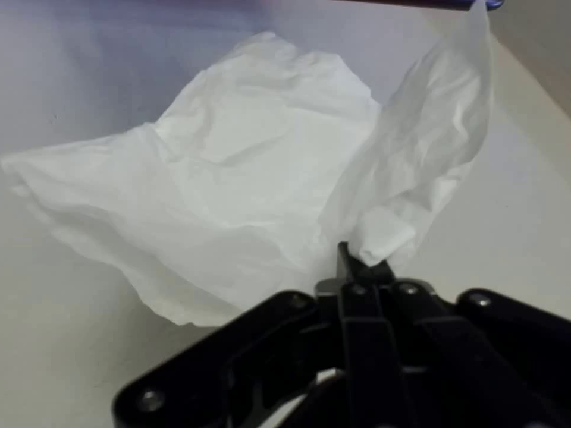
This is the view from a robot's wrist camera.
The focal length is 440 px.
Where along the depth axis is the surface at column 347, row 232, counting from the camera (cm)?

around 18.0cm

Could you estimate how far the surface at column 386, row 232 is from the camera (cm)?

around 15.7cm

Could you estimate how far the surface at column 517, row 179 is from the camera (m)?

around 0.819m

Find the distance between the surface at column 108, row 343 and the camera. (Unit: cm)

around 40.3cm

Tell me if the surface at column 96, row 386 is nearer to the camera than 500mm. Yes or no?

yes

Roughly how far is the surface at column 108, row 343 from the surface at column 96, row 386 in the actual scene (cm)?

around 3.8cm

